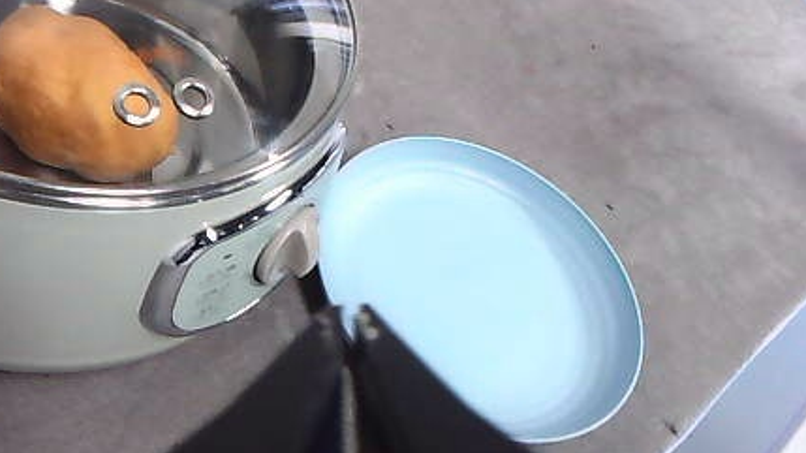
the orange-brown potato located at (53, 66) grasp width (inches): 3
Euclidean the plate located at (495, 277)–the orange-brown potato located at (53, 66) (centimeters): 28
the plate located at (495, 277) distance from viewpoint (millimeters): 504
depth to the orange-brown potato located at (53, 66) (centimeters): 36
